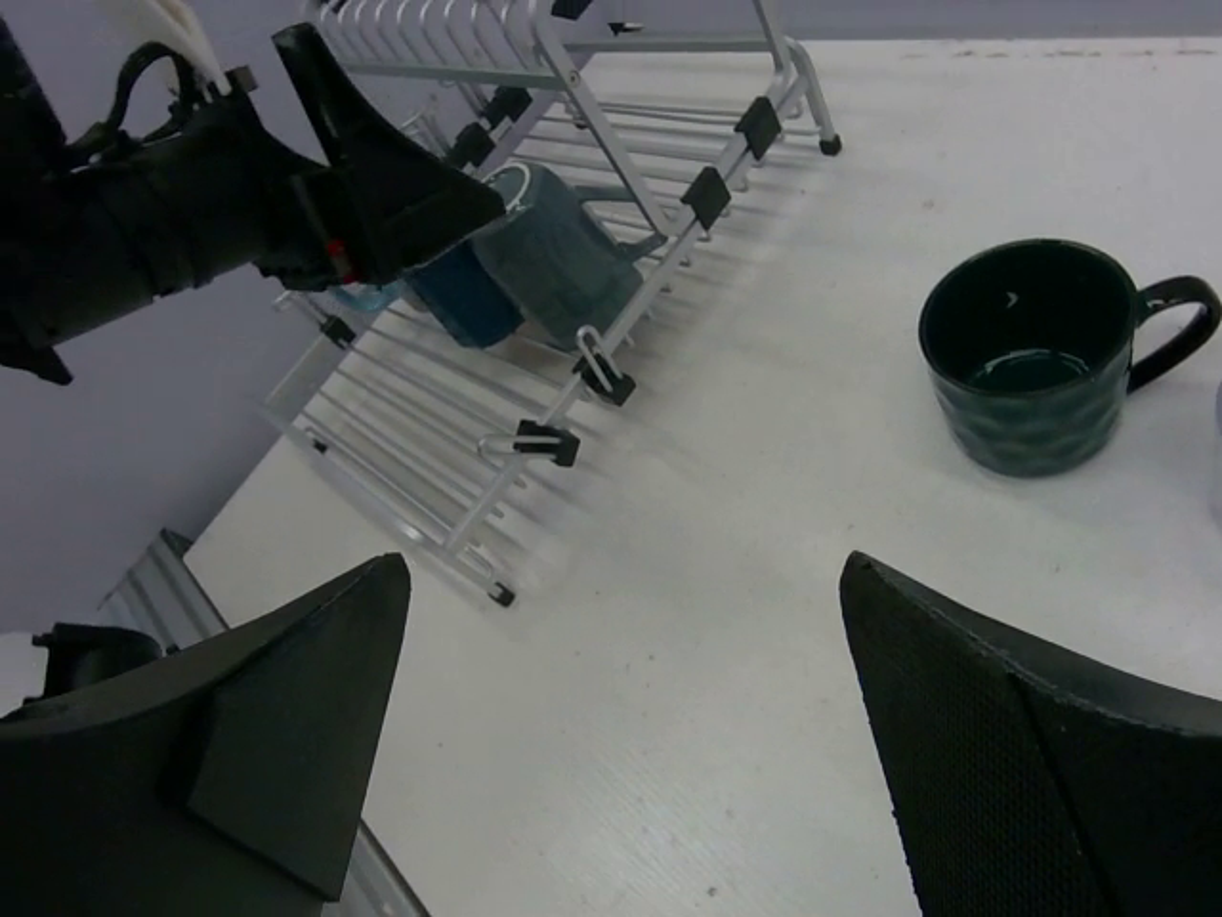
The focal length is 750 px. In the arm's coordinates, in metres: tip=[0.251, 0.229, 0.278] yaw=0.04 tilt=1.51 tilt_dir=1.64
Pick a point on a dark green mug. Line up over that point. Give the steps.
Dark green mug: at (1028, 329)
Spot straight below the gripper: (887, 809)
Offset right in the picture ≈ 0.124 m
Offset up in the picture ≈ 0.215 m
Picture right, in the arm's axes = (cos(yaw), sin(yaw)) = (cos(0.04), sin(0.04)) = (0.999, 0.040)
Picture up, in the arm's axes = (-sin(yaw), cos(yaw)) = (-0.040, 0.999)
Move = offset right * picture right + offset up * picture up = 0.124 * (0.999, 0.040) + 0.215 * (-0.040, 0.999) = (0.115, 0.220) m
Goal = tip + move = (0.251, 0.229) + (0.115, 0.220) = (0.366, 0.449) m
Distance to move = sqrt(0.115^2 + 0.220^2) = 0.248 m
Lined up already (within 0.02 m)? 0.248 >= 0.02, so no
